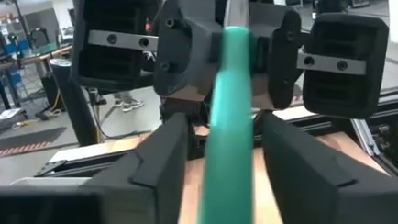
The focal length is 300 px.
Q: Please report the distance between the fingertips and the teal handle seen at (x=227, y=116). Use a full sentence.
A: Measured at the fingertips, my distance to the teal handle seen at (x=227, y=116) is 0.015 meters.
